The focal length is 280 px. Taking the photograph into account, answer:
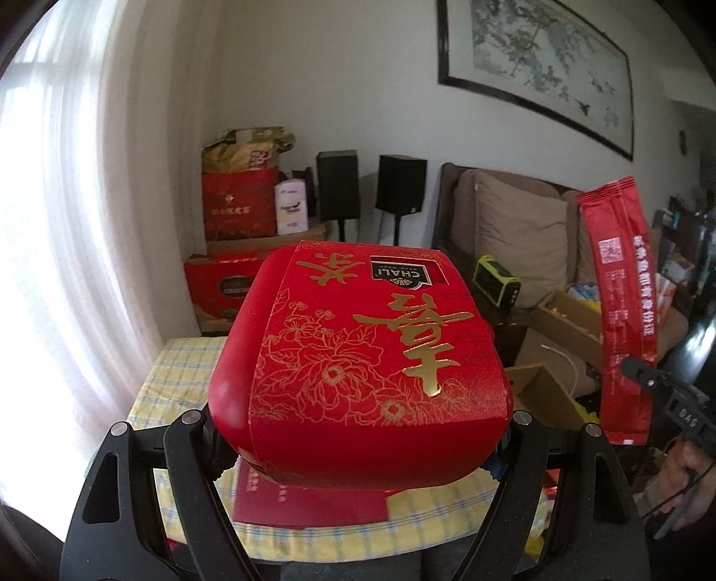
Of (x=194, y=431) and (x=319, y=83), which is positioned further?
(x=319, y=83)

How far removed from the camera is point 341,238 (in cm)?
102.8

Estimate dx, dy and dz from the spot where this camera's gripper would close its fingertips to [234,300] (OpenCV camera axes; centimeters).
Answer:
(-35.4, 0.3, 62.4)

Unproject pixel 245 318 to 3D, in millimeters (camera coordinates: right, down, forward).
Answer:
(-29, 8, 69)

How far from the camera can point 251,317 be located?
0.068 meters

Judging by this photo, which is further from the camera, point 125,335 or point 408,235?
point 408,235

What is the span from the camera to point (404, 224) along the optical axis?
1253mm

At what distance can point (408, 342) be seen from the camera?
66 millimetres

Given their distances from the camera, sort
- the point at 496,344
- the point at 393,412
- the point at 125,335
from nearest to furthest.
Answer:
the point at 393,412, the point at 125,335, the point at 496,344

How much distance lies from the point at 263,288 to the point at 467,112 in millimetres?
1345

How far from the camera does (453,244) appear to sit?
1140 millimetres

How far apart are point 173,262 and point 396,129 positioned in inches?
39.25

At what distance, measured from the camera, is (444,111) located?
1.007 meters

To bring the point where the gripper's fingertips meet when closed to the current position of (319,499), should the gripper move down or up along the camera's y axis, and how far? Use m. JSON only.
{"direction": "down", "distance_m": 0.184}

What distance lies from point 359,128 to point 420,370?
1181mm

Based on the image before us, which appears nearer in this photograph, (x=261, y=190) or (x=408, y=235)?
(x=261, y=190)

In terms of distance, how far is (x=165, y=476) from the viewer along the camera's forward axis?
235mm

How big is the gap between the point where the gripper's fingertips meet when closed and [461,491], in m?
0.274

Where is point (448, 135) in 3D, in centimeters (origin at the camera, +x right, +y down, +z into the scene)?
(41.8, -68.7, 106.1)

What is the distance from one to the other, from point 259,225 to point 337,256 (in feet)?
2.513

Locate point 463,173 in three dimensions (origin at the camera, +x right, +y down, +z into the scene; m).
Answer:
(0.456, -0.483, 1.035)

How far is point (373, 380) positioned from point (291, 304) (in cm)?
2.9

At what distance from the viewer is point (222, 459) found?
0.207 feet

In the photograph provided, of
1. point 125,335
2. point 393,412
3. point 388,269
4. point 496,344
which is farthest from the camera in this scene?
point 496,344

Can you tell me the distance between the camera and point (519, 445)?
0.190ft

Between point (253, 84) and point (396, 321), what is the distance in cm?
121.5

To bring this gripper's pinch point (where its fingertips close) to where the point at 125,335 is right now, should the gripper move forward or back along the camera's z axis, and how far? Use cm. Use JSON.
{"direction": "forward", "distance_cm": 27.3}
